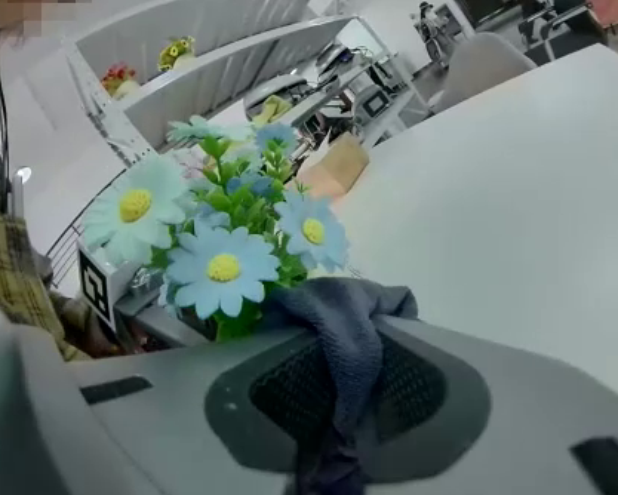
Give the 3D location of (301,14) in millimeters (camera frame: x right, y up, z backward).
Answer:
(-191, 2232, -1490)

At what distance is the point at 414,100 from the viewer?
1.625m

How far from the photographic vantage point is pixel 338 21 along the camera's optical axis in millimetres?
1165

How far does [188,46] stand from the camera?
2.257ft

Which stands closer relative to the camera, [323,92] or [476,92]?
[476,92]

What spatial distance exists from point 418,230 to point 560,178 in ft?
0.459

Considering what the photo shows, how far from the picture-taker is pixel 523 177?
5.28 inches

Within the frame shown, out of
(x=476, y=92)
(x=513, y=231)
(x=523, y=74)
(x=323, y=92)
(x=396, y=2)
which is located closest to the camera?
(x=513, y=231)

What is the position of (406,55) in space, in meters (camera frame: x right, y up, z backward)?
(2.117, 4.396, -3.640)

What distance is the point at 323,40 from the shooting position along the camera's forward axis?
1449 mm

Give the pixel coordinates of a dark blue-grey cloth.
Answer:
(343, 344)

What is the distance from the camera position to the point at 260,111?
1.037 metres

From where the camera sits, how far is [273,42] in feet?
3.221

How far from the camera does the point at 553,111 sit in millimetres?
124

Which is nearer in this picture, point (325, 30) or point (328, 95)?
point (328, 95)

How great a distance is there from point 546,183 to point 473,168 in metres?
0.092

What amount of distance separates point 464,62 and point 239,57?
111.0 centimetres

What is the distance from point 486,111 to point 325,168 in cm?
29.4
